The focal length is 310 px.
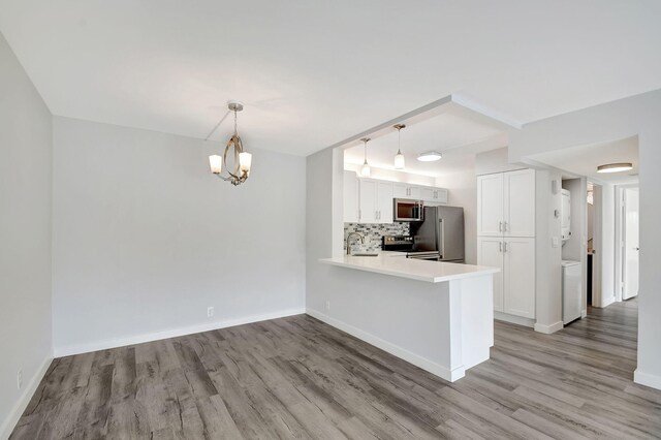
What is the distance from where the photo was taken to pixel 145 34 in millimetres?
1868

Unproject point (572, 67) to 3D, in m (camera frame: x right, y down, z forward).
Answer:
(1.74, -1.10, 2.22)

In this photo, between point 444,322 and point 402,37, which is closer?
point 402,37

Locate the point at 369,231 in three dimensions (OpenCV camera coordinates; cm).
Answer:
(71, 22, 564)

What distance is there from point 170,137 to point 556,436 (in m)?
4.52

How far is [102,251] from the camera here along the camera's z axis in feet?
11.1

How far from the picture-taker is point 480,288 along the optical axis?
9.85 feet

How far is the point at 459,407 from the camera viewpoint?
2.26 meters

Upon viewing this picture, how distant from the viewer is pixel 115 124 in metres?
3.45

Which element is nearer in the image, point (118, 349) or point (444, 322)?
point (444, 322)

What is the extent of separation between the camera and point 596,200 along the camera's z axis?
5.15 m

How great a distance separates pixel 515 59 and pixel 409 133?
1.76 metres

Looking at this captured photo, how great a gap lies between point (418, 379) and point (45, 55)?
3.73 meters

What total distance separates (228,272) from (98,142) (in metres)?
2.10

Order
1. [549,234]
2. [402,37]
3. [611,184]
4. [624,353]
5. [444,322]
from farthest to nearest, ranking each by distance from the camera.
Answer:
[611,184]
[549,234]
[624,353]
[444,322]
[402,37]

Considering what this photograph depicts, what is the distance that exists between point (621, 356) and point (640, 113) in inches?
93.5

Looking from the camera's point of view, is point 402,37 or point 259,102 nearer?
point 402,37

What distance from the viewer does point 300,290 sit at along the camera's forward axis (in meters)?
4.82

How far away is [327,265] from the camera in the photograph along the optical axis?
4.36m

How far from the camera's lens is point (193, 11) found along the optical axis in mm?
1680

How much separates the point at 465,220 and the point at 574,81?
4.09 metres

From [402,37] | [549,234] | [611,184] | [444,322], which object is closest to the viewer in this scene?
[402,37]

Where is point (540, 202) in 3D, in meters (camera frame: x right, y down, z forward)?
(2.67, -0.22, 3.93)
